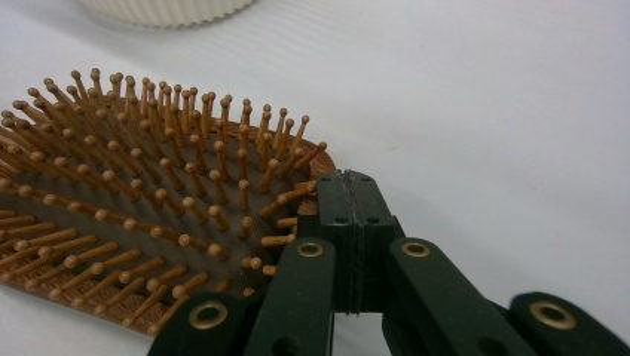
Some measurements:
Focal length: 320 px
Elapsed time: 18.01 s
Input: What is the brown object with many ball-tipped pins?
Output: Hairbrush
Input: Is it more than 60 mm from the camera to the brush seen at <134, 223>? Yes or no?
Output: Yes.
Input: What's nearer the camera in this picture, the spot at pixel <569, 246> or the spot at pixel <254, 94>?
Output: The spot at pixel <569, 246>.
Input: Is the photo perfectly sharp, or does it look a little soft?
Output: The photo looks a little soft and slightly grainy.
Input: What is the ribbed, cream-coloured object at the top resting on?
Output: It is resting on the plain white surface.
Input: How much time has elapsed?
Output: 18.01 s
Input: Please compute the straight-line distance between the spot at pixel <422, 221> and the spot at pixel <171, 183>. Measure in millimeters.
Output: ~94 mm.
